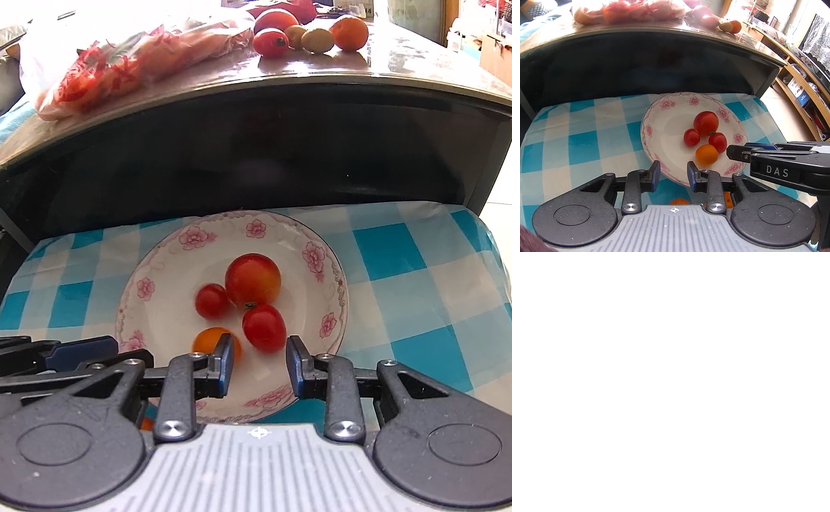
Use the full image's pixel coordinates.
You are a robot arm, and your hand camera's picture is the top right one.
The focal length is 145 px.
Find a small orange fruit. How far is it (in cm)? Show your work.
Location: (707, 154)
Edge pixels: (696, 161), (716, 149)
Size in the image = √((716 − 696)² + (161 − 149)²) = 23 px
Physical size ≈ 3.3 cm
Depth = focal length × physical size / size in the image = 145 × 3.3 / 23 = 20.8 cm
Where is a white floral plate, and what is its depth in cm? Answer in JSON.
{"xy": [648, 133], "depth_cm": 21.4}
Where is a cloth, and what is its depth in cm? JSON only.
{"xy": [578, 139], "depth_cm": 20.4}
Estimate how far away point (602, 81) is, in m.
0.229
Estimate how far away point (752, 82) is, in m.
0.326
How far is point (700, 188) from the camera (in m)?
0.103
